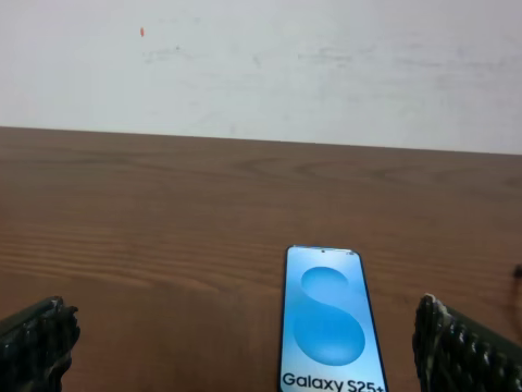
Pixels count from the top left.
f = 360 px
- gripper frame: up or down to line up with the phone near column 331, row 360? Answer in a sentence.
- It's down in the gripper's frame.
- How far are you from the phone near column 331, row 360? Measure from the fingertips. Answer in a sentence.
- It's 19.2 centimeters.
